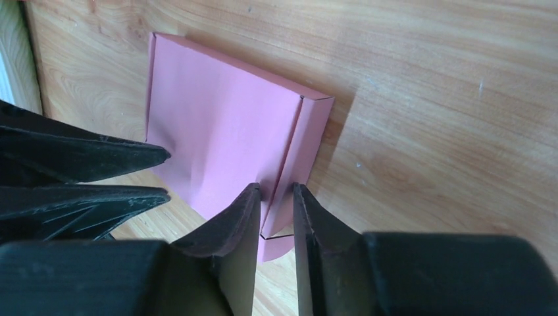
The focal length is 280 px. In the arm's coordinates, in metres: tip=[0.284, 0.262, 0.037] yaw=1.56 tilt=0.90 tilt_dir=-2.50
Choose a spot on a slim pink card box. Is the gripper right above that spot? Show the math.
Slim pink card box: pixel (237, 120)
Where the gripper would land: (292, 179)
Error right in the picture ≈ -0.017 m
Error up in the picture ≈ 0.036 m
Picture right, in the arm's axes = (cos(yaw), sin(yaw)) = (cos(1.56), sin(1.56)) = (0.011, 1.000)
Picture up, in the arm's axes = (-sin(yaw), cos(yaw)) = (-1.000, 0.011)
Move = error right × picture right + error up × picture up = -0.017 × (0.011, 1.000) + 0.036 × (-1.000, 0.011) = (-0.036, -0.017) m
New position = tip + move = (0.284, 0.262) + (-0.036, -0.017) = (0.248, 0.245) m
Length of the move = √((-0.036)² + (-0.017)²) = 0.040 m
Lined up (within 0.02 m)? 0.040 ≥ 0.02, so no
